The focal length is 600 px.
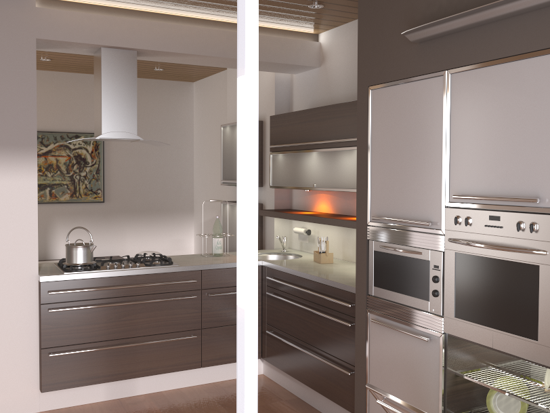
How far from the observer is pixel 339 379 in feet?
12.1

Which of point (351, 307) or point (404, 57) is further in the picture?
point (351, 307)

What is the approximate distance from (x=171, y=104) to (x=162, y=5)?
10.9 ft

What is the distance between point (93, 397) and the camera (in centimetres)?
412

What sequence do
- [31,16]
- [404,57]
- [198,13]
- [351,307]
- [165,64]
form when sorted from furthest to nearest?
[165,64], [198,13], [31,16], [351,307], [404,57]

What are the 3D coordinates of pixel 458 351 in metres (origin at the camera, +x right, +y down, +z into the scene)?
(0.88, 0.69, 2.88)

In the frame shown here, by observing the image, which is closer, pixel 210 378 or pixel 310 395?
pixel 310 395

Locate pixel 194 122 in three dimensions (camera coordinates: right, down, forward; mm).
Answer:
(-994, -1040, 7417)

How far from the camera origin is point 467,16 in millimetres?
2531

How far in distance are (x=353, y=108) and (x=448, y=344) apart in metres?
1.69

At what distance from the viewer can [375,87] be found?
3.24m

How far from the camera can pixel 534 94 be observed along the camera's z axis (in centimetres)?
236

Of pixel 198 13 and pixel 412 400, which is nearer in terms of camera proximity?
pixel 412 400

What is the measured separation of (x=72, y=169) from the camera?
22.3ft

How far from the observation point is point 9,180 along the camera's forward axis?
381 cm

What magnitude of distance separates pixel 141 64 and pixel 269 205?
215 cm

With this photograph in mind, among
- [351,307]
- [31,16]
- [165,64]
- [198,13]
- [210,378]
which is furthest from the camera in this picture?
[165,64]

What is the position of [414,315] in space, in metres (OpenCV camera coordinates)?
(0.70, 0.54, 3.02)

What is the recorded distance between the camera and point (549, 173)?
91.0 inches

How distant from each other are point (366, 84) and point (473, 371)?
1593 mm

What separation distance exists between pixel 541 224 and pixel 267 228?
3250mm

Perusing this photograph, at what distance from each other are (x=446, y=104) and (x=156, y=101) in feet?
16.5

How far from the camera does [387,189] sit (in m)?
3.19
